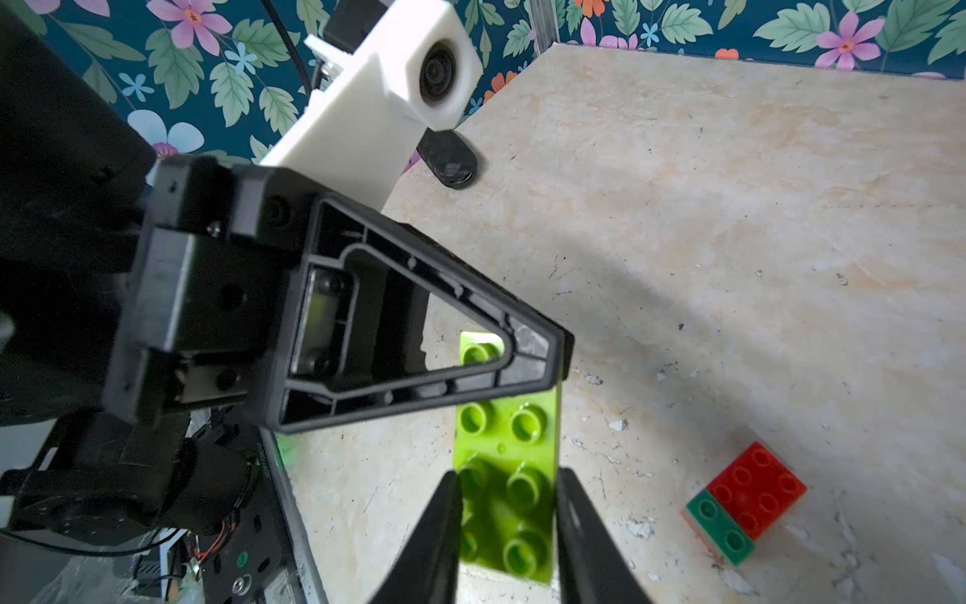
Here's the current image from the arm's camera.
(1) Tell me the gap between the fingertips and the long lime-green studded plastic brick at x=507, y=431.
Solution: approx. 17 millimeters
